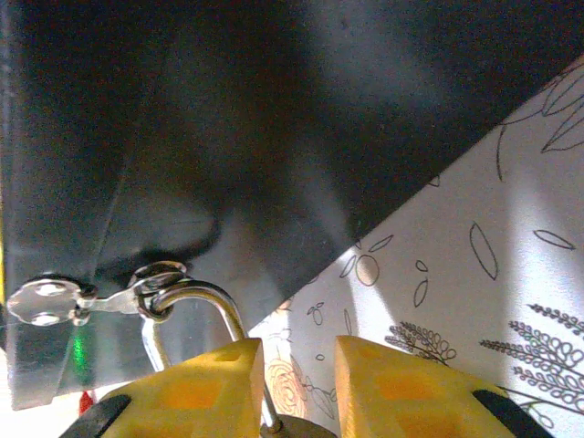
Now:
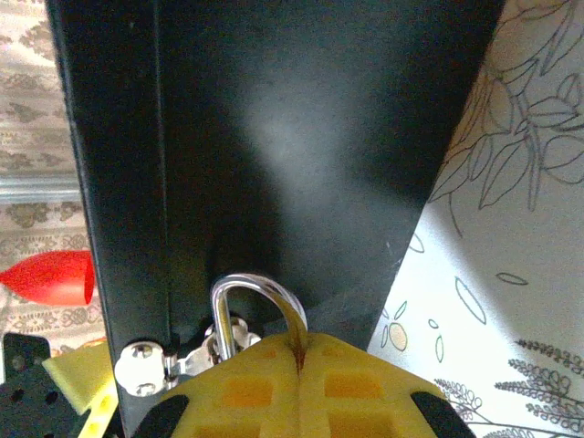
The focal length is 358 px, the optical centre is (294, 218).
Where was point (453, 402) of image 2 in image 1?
[418, 349]
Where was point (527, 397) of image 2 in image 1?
[519, 361]
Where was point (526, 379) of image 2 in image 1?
[526, 343]
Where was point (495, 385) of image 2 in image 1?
[481, 342]
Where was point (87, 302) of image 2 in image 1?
out of view
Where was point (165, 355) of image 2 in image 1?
moved
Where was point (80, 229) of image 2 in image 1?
out of view
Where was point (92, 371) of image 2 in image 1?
out of view
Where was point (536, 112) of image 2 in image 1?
out of view
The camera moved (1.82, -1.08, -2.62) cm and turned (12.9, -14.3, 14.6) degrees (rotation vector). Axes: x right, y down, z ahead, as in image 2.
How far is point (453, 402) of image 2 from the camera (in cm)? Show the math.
In image 1: (418, 349)
Lens distortion: small
Without the rotation = (418, 349) rotated by (-12.9, 14.3, -14.6) degrees = (605, 419)
Parallax in x = 605 − 453 = 152 px
Pixels from centre = 605 − 294 = 311 px
Depth = (focal length × move right − pixels from centre × move ahead) ÷ parallax = (358 × 1.82 − 311 × (-2.62)) ÷ 152 = (651.56 − (-814.82)) ÷ 152 = 1466.38 ÷ 152 = 9.6 cm
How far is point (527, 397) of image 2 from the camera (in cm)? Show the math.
In image 1: (519, 361)
Lens distortion: small
Without the rotation = (519, 361) rotated by (-12.9, 14.3, -14.6) degrees = (772, 415)
Parallax in x = 772 − 527 = 245 px
Pixels from centre = 772 − 294 = 478 px
Depth = (focal length × move right − pixels from centre × move ahead) ÷ parallax = (358 × 1.82 − 478 × (-2.62)) ÷ 245 = (651.56 − (-1252.36)) ÷ 245 = 1903.92 ÷ 245 = 7.8 cm
